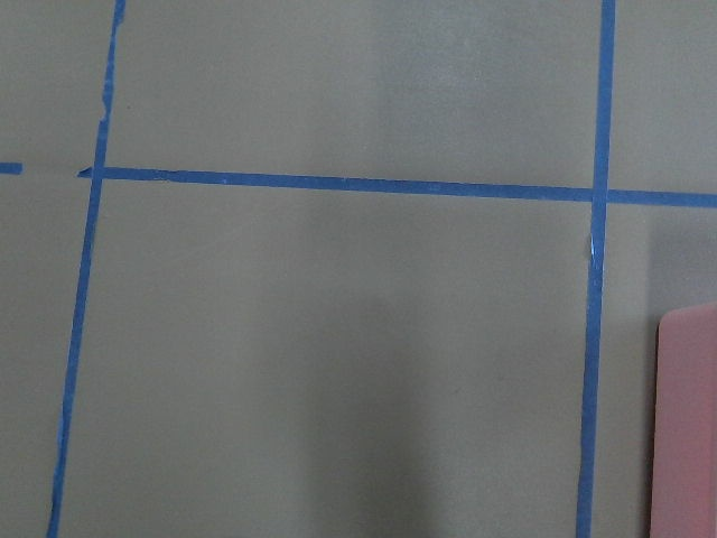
### Work out how far point (x=477, y=99) is from the camera's viewpoint. (in millimeters) Say it as you would aloud.
Three hundred ninety-five millimetres.

### What's the distance to point (x=531, y=452) from the camera position (millimeters)? Say it as you would aloud.
Three hundred sixty-six millimetres.

### what is distance of point (x=430, y=139) to the camera
(in millimeters) Say it as you would aloud.
Three hundred ninety-seven millimetres.

### What's the distance to point (x=475, y=50) from the camera position (millimeters)? Say it as you would aloud.
Three hundred ninety-eight millimetres.

### So how far is point (x=477, y=99) from point (x=531, y=452) (millimeters)? Say it as you would aloud.
Two hundred sixty-two millimetres.

### How far is point (x=243, y=193) from where the picture was taken (millimeters)? Say it as you would aloud.
Four hundred thirteen millimetres.

### i need the depth for point (x=322, y=253)
(in millimeters) Say it as you would aloud.
Three hundred ninety-nine millimetres.

